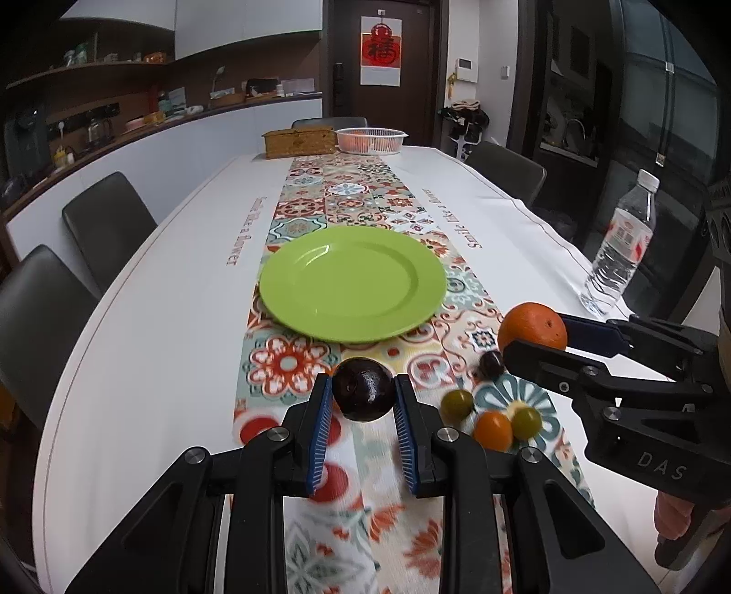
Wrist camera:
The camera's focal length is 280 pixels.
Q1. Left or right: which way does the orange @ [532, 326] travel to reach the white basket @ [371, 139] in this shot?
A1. left

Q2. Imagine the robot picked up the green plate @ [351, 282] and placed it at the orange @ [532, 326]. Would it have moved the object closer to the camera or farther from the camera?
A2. closer

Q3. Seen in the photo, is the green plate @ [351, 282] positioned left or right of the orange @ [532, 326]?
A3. left

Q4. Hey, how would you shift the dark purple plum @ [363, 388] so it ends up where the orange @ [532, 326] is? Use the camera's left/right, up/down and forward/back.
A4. 8.4 cm to the right, 2.3 cm up, 1.2 cm forward

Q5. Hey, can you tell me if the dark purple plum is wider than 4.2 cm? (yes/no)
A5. no

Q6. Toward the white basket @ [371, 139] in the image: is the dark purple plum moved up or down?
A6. up

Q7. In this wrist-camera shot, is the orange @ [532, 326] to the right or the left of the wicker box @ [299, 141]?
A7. right

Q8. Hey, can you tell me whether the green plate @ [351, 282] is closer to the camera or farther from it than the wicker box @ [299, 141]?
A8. closer

